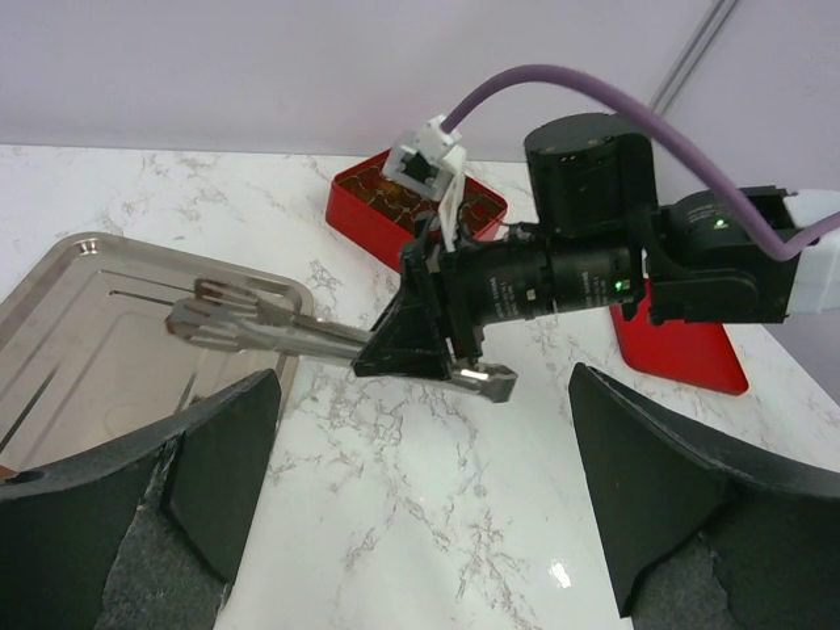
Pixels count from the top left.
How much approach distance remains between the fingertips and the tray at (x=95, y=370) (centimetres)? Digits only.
16.5
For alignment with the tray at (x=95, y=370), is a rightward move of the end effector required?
no
